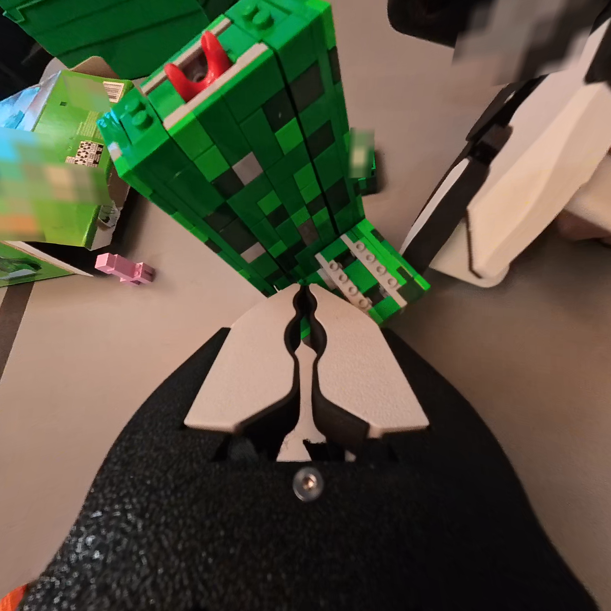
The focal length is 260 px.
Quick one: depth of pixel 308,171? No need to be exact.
Maybe 4 inches.
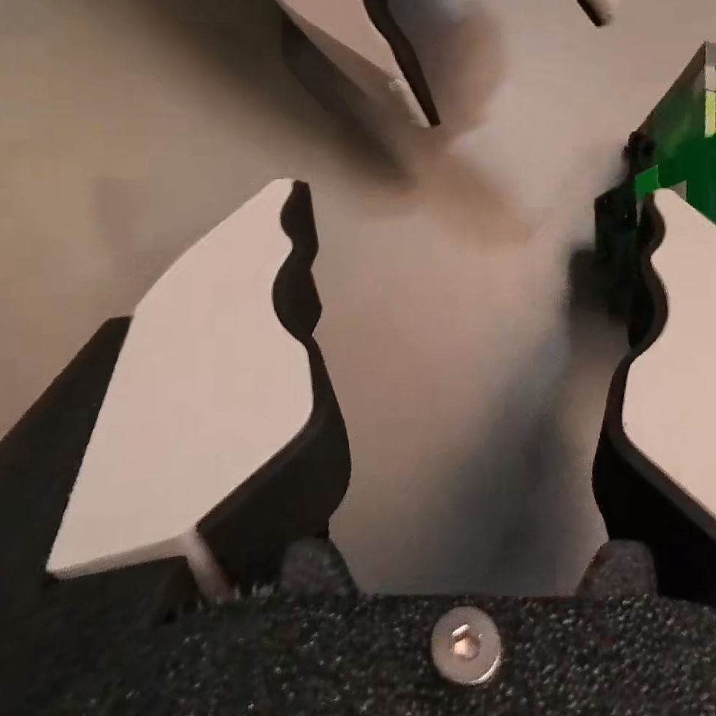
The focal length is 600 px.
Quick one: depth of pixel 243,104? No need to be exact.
Maybe 7 inches.
